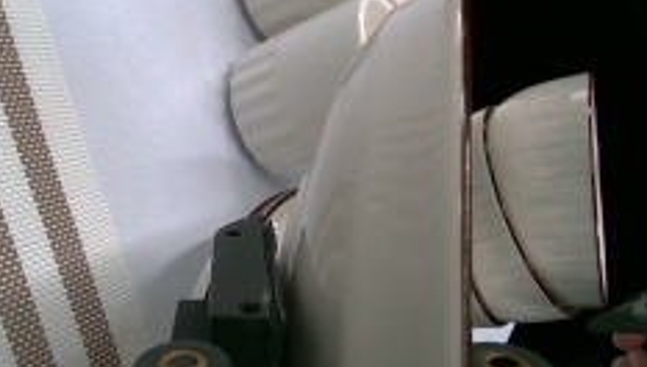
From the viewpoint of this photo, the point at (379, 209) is 7.6 cm away.
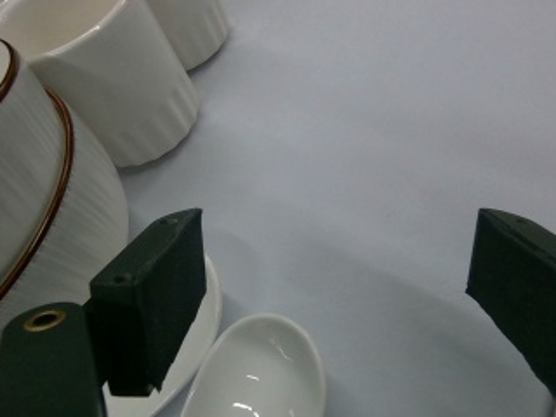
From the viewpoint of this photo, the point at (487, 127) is 15.4 cm away.
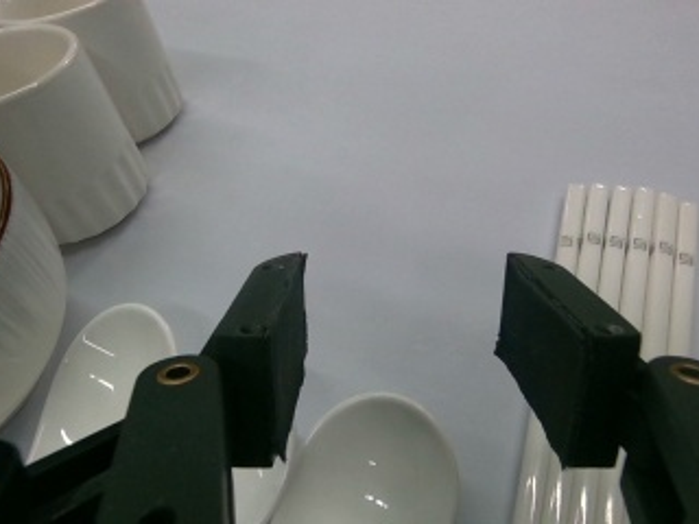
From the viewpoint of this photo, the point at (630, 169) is 19.8 cm away.
